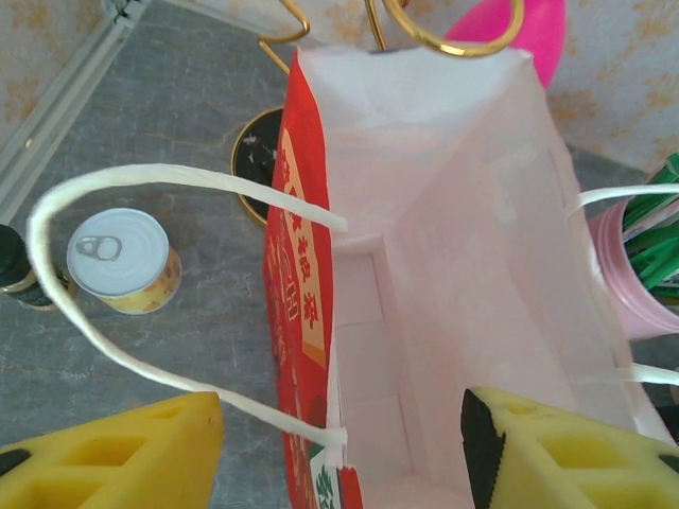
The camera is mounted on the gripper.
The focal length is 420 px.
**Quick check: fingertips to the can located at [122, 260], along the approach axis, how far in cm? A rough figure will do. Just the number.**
22

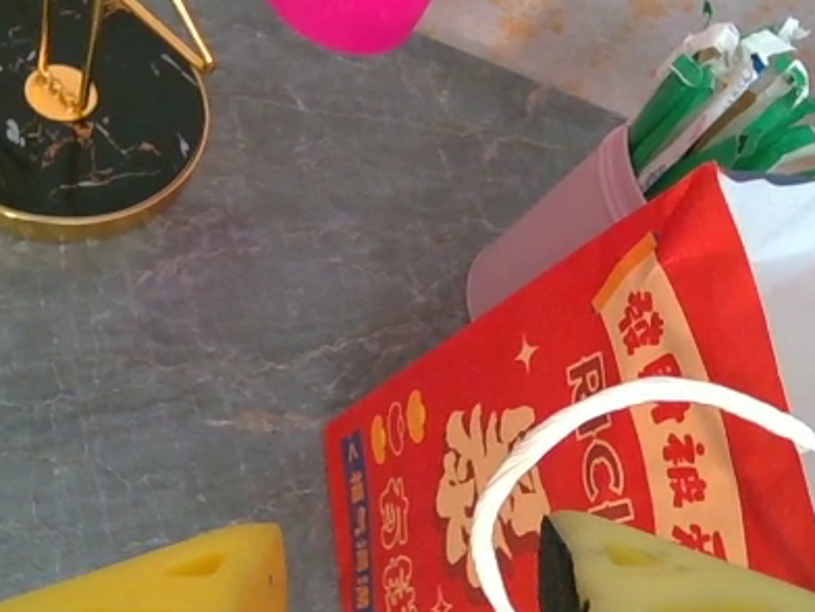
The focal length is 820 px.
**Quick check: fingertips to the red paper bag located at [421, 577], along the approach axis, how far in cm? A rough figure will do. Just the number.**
16

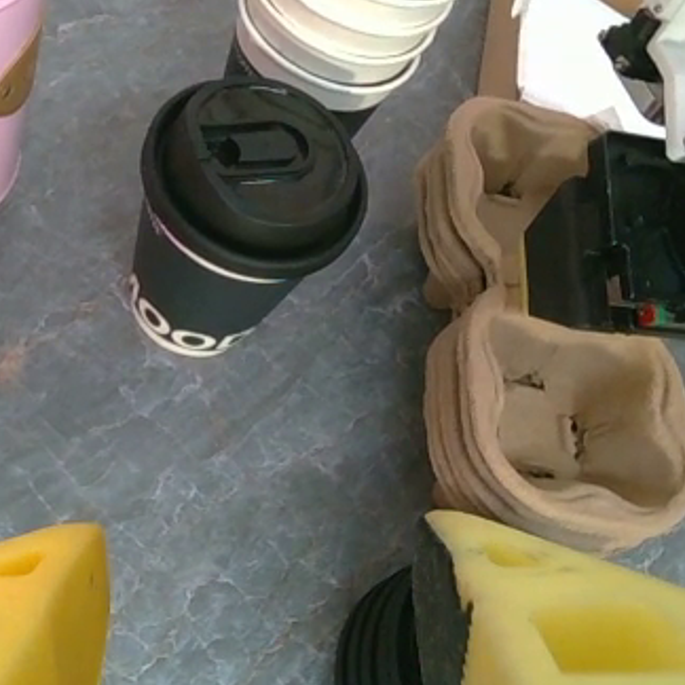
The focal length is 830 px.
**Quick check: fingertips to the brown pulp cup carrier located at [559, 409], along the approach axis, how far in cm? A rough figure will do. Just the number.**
25

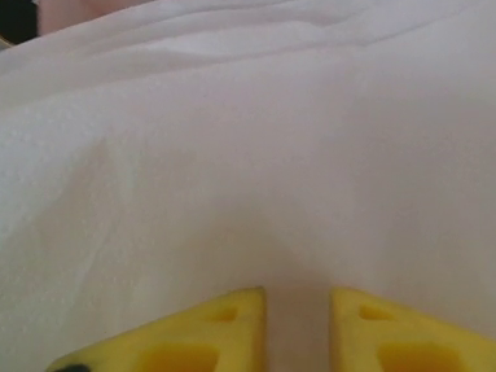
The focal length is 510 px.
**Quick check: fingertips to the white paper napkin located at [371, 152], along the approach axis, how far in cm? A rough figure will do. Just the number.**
3

